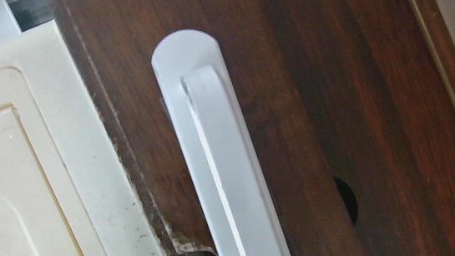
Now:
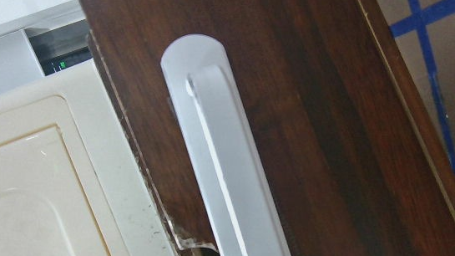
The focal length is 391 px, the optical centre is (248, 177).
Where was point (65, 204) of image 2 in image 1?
[29, 204]
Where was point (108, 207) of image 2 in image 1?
[82, 207]
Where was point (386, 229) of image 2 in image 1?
[420, 225]
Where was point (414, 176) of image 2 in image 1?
[453, 160]
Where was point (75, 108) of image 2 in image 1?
[35, 83]
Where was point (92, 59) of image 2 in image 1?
[53, 21]
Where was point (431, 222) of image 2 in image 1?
out of view
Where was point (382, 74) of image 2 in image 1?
[416, 35]
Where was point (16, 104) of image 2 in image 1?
out of view
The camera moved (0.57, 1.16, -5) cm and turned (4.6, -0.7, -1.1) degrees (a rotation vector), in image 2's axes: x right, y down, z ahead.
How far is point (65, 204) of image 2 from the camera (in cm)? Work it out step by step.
Same point in image 1: (29, 204)
Lens distortion: small
Corrected for the turn = (29, 204) rotated by (-4.6, 0.7, 1.1) degrees = (33, 231)
Shift in x = 33 − 65 = -32 px
Pixels from centre = 33 − 248 = -215 px
Depth = (focal length × move right − pixels from centre × move ahead) / shift = (391 × 0.57 − (-215) × (-5)) / (-32) = (222.87 − 1075) / (-32) = -852.13 / (-32) = 26.6 cm
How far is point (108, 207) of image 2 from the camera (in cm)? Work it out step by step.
Same point in image 1: (82, 207)
Lens distortion: small
Corrected for the turn = (82, 207) rotated by (-4.6, 0.7, 1.1) degrees = (85, 235)
Shift in y = 235 − 207 = 28 px
Pixels from centre = 235 − 177 = 58 px
Depth = (focal length × move down − pixels from centre × move ahead) / shift = (391 × 1.16 − 58 × (-5)) / 28 = (453.56 − (-290)) / 28 = 743.56 / 28 = 26.6 cm
